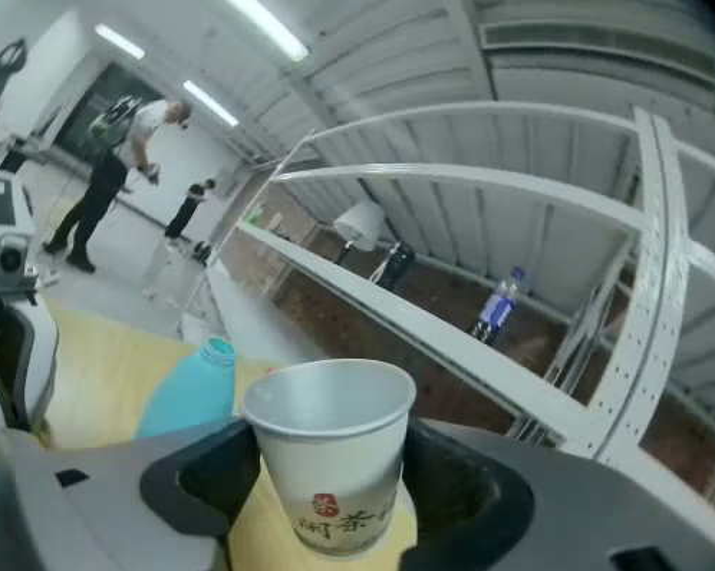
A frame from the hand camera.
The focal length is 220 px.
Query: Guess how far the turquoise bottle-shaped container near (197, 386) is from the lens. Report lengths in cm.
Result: approx. 11.3 centimeters
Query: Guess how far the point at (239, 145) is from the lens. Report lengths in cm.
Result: approx. 444.0 centimeters
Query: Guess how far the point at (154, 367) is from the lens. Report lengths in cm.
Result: approx. 21.1 centimeters
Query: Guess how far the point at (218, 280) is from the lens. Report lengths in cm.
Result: approx. 131.7 centimeters
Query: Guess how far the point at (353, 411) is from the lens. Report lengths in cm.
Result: approx. 9.5 centimeters
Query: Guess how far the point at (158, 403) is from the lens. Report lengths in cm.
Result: approx. 10.6 centimeters
